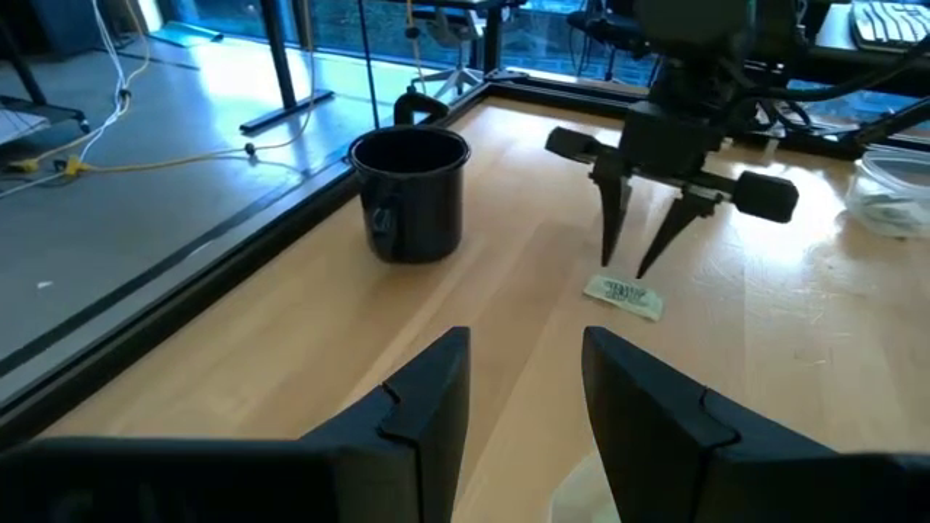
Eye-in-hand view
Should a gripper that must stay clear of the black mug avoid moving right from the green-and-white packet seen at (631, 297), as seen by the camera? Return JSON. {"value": "no"}
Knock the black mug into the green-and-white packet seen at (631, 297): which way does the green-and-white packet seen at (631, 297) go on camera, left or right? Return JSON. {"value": "right"}
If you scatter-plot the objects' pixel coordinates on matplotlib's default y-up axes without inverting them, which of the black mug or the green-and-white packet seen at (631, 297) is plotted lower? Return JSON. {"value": "the black mug"}
